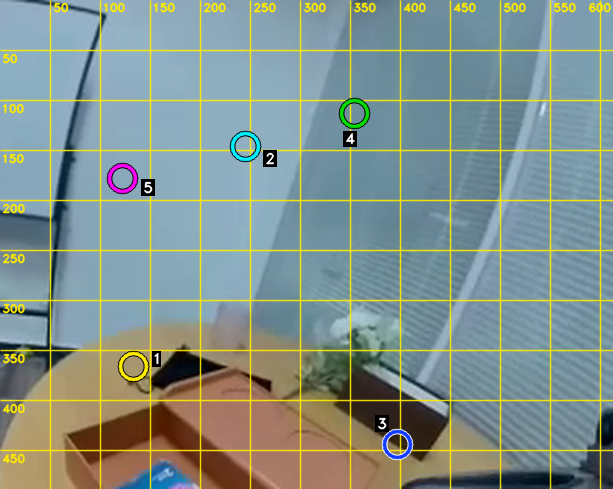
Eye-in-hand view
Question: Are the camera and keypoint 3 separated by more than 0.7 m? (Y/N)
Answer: N

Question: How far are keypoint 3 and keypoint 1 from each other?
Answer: Roughly 0.49 m

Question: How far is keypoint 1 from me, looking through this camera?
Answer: Roughly 0.45 m

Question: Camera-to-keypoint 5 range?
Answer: Roughly 1.52 m

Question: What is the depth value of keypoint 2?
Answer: Roughly 1.76 m

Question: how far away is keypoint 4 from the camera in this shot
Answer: Roughly 1.61 m

